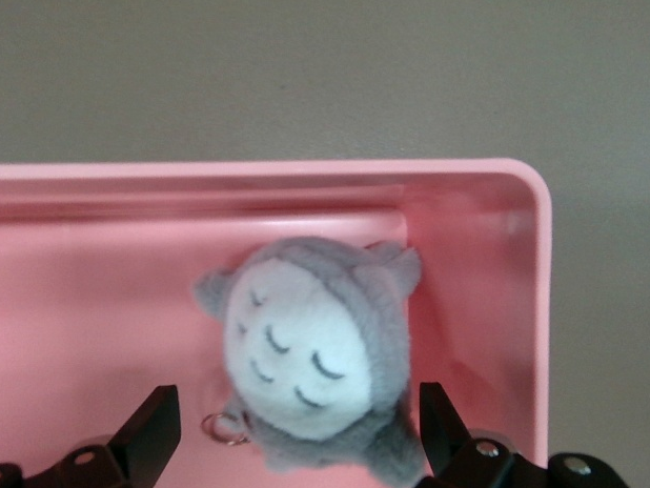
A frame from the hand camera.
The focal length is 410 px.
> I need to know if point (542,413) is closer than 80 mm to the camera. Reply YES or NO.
NO
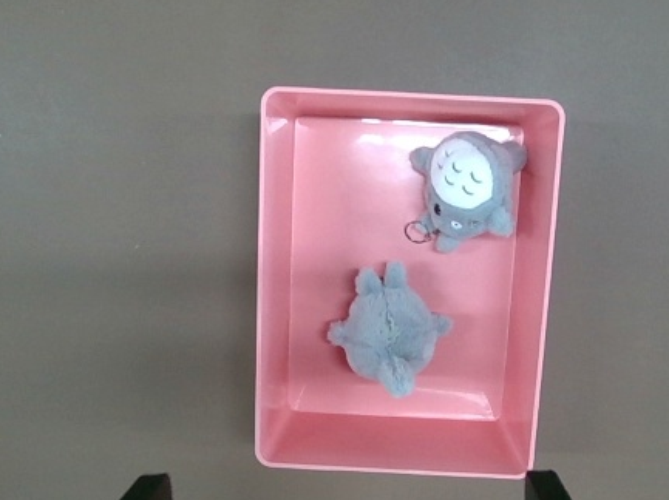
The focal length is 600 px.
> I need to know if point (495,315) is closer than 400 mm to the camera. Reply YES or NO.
NO
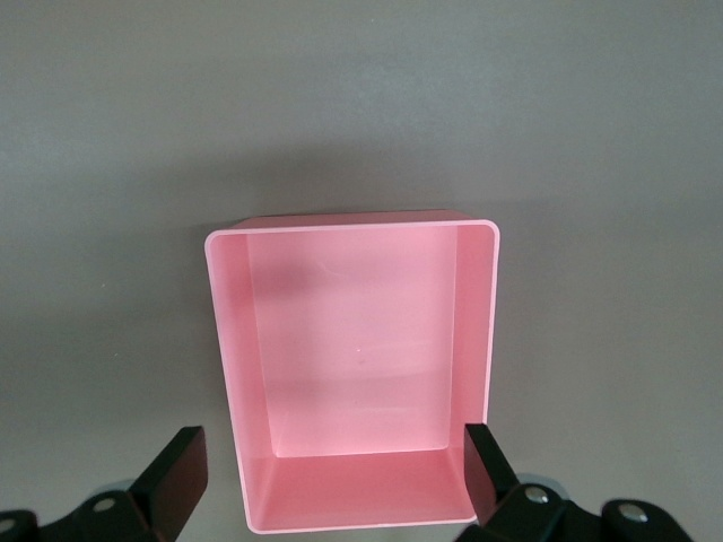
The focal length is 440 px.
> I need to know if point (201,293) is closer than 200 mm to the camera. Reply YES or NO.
NO
